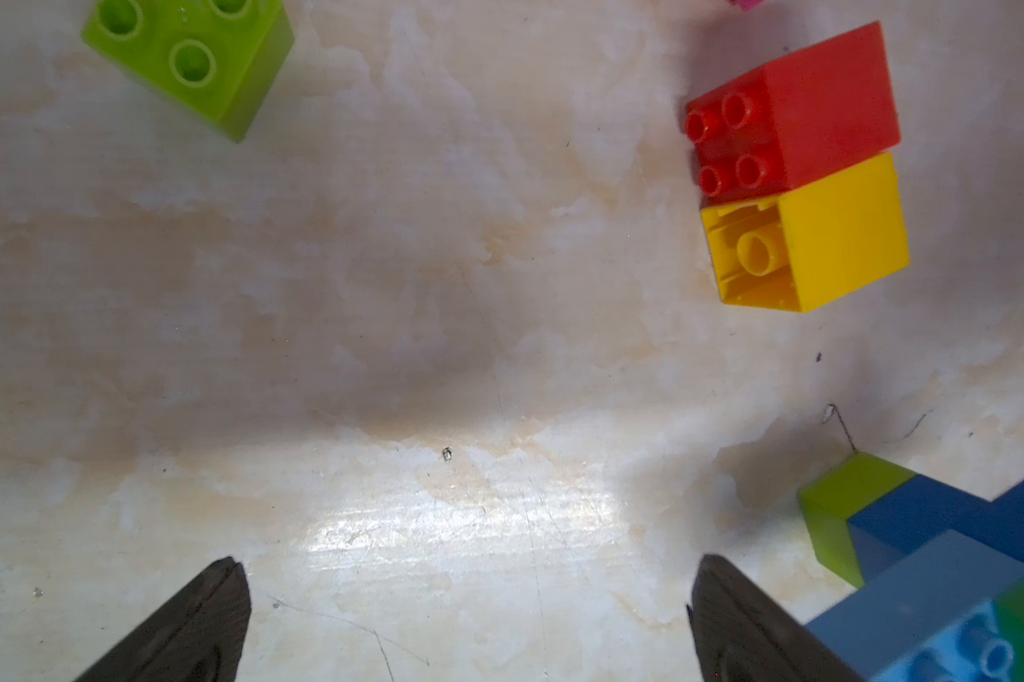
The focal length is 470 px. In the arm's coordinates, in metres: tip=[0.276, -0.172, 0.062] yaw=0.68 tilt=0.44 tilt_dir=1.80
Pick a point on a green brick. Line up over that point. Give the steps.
Green brick: at (188, 24)
Going straight down, the gripper lands at: (429, 483)
Offset right in the image ~ -0.055 m
Offset up in the image ~ 0.111 m
Image right, in the arm's axes = (cos(yaw), sin(yaw)) = (cos(0.68), sin(0.68)) = (0.778, 0.629)
Image up, in the arm's axes = (-sin(yaw), cos(yaw)) = (-0.629, 0.778)
Move = offset right * image right + offset up * image up = -0.055 * (0.778, 0.629) + 0.111 * (-0.629, 0.778) = (-0.113, 0.052) m
Goal = tip + move = (0.276, -0.172) + (-0.113, 0.052) = (0.163, -0.120) m
Distance to move = sqrt((-0.113)**2 + 0.052**2) = 0.124 m
Lined up to begin with (within 0.02 m)? 0.124 >= 0.02, so no
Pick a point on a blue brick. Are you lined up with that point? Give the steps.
Blue brick: at (920, 510)
Going straight down, the gripper lands at: (429, 483)
Offset right in the image ~ 0.152 m
Offset up in the image ~ -0.010 m
Image right, in the arm's axes = (cos(yaw), sin(yaw)) = (cos(0.68), sin(0.68)) = (0.778, 0.629)
Image up, in the arm's axes = (-sin(yaw), cos(yaw)) = (-0.629, 0.778)
Move = offset right * image right + offset up * image up = 0.152 * (0.778, 0.629) + (-0.010) * (-0.629, 0.778) = (0.125, 0.088) m
Goal = tip + move = (0.276, -0.172) + (0.125, 0.088) = (0.401, -0.084) m
Distance to move = sqrt(0.125**2 + 0.088**2) = 0.153 m
Lined up (within 0.02 m)? 0.153 >= 0.02, so no
